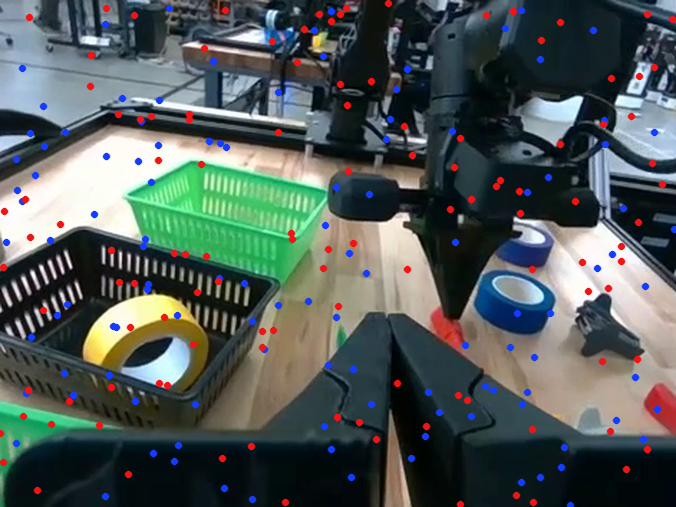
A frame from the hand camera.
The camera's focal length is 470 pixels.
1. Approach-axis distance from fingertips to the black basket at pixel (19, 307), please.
6.6 inches
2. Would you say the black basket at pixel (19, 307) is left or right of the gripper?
left
